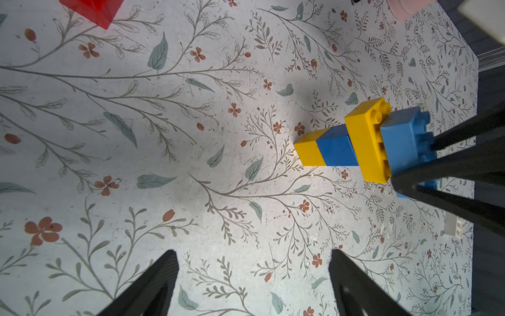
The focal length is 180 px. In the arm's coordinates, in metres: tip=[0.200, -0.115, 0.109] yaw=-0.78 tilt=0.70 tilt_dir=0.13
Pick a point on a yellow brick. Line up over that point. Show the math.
Yellow brick: pixel (367, 116)
Where the gripper would land: (209, 217)
Gap right in the image ~ 0.088 m
Gap up in the image ~ 0.080 m
Image right, in the arm's axes = (cos(yaw), sin(yaw)) = (cos(-0.78), sin(-0.78)) = (0.711, -0.703)
Image up, in the arm's axes = (-sin(yaw), cos(yaw)) = (0.703, 0.711)
Move = gap right * image right + gap up * image up = 0.088 * (0.711, -0.703) + 0.080 * (0.703, 0.711) = (0.119, -0.005) m
Target = tip + move = (0.200, -0.115) + (0.119, -0.005) = (0.319, -0.120) m
Length of the move = sqrt(0.119**2 + (-0.005)**2) = 0.119 m
Already lined up (within 0.02 m)? 0.119 >= 0.02, so no
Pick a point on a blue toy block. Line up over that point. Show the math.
Blue toy block: pixel (334, 142)
Where the gripper would land: (209, 217)
Gap right in the image ~ 0.106 m
Gap up in the image ~ 0.070 m
Image right, in the arm's axes = (cos(yaw), sin(yaw)) = (cos(-0.78), sin(-0.78)) = (0.711, -0.703)
Image up, in the arm's axes = (-sin(yaw), cos(yaw)) = (0.703, 0.711)
Move = gap right * image right + gap up * image up = 0.106 * (0.711, -0.703) + 0.070 * (0.703, 0.711) = (0.125, -0.025) m
Target = tip + move = (0.200, -0.115) + (0.125, -0.025) = (0.325, -0.140) m
Length of the move = sqrt(0.125**2 + (-0.025)**2) = 0.127 m
Already lined up (within 0.02 m)? 0.127 >= 0.02, so no
